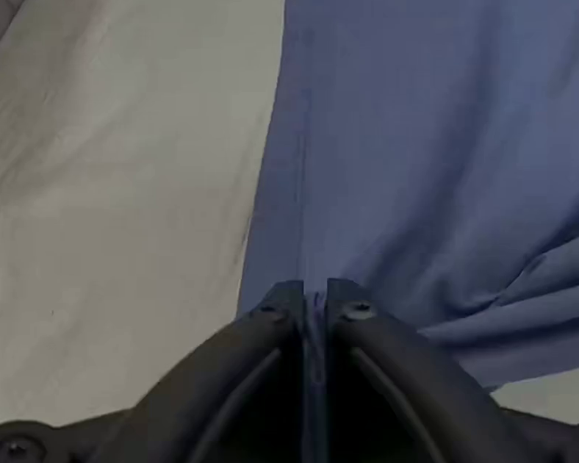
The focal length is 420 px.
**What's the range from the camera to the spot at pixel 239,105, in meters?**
0.22 meters

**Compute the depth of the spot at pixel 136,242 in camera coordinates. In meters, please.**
0.21 meters

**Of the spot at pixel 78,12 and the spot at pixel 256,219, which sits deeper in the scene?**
The spot at pixel 78,12

